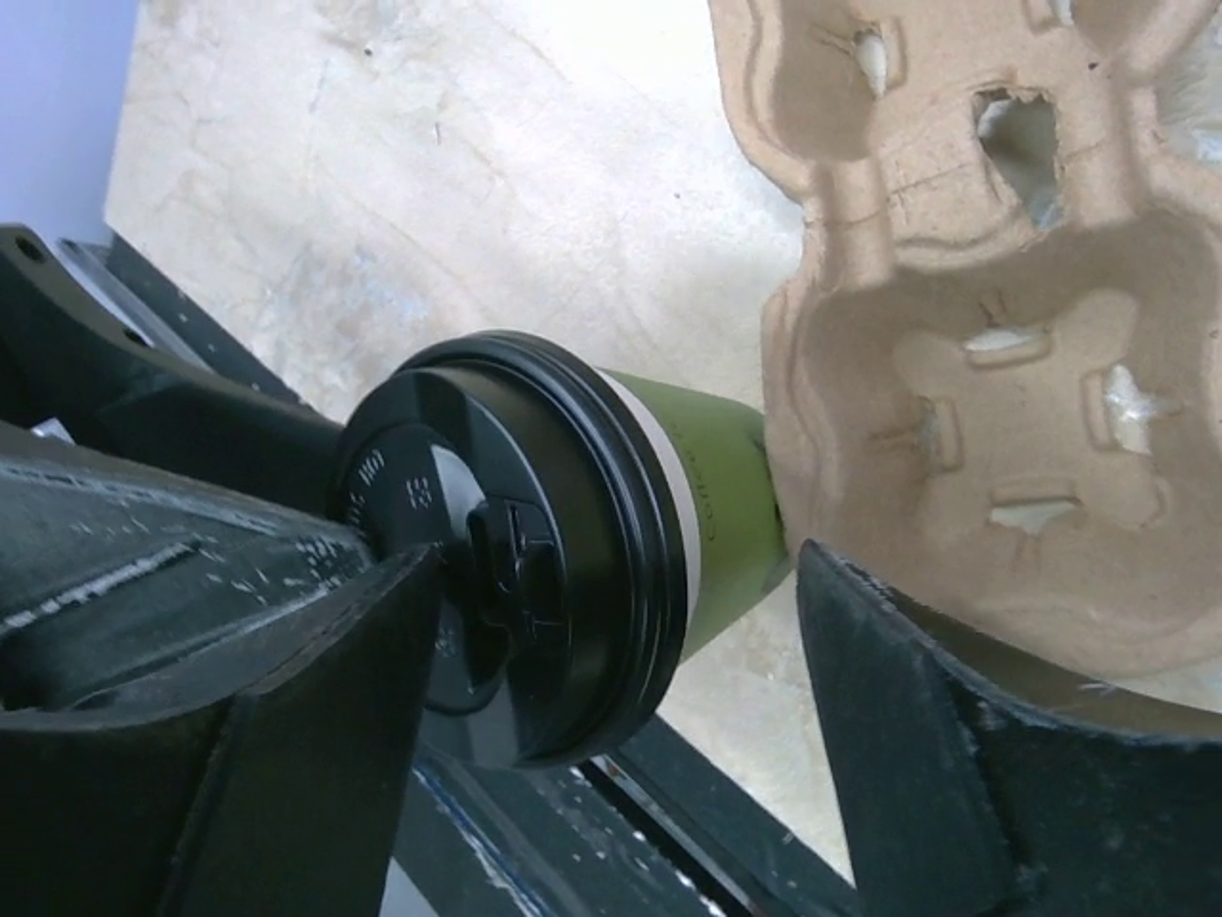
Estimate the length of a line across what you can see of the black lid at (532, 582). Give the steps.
True size ≈ 8.9 cm
Edge pixels: (439, 345), (599, 750)
Size in the image = √((599 − 439)² + (750 − 345)²) = 435 px
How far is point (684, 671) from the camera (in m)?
0.257
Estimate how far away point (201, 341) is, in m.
0.431
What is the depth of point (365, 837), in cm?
9.9
